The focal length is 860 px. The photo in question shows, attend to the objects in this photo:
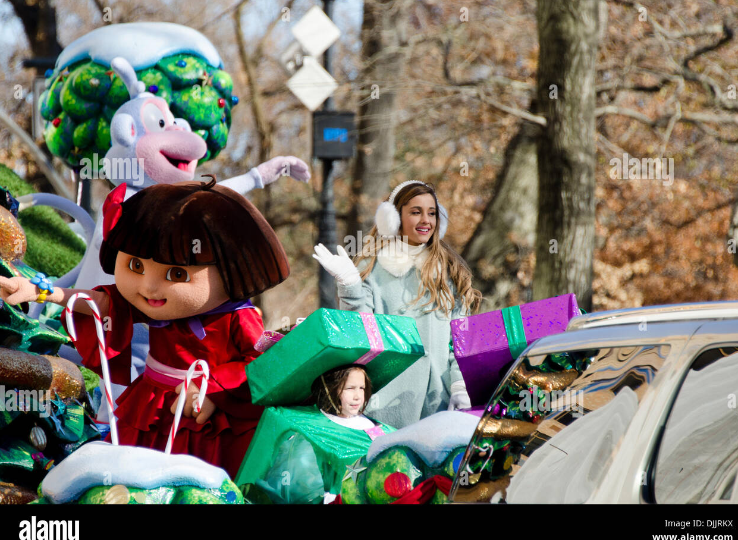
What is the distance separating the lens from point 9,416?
3.59m

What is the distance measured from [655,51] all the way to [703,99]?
984mm

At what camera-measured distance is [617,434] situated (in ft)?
5.75

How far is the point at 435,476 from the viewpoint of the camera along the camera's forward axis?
283 cm

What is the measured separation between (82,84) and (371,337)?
11.4 feet

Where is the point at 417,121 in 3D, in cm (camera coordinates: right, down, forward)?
(85, -261, 1509)

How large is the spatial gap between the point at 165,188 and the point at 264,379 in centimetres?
94

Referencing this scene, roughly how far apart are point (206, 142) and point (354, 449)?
3503mm

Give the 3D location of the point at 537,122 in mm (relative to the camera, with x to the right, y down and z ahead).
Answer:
(1624, -1420, 8285)

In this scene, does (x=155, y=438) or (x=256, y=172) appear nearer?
(x=155, y=438)

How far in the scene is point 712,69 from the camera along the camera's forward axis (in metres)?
11.6

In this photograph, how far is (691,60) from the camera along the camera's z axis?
10812 millimetres

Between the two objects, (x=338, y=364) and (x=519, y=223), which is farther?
(x=519, y=223)

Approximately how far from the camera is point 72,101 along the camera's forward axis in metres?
5.84

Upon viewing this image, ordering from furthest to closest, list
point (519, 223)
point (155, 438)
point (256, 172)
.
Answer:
point (519, 223)
point (256, 172)
point (155, 438)

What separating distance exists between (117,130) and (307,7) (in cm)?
1042

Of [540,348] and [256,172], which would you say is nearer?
[540,348]

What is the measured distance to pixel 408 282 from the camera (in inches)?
174

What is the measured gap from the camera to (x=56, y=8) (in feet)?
49.4

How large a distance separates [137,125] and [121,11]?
1246 cm

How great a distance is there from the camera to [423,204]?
4.44m

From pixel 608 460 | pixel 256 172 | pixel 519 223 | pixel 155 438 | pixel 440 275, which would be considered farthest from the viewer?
pixel 519 223

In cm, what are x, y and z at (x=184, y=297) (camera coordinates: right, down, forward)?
(-76, 11, 355)
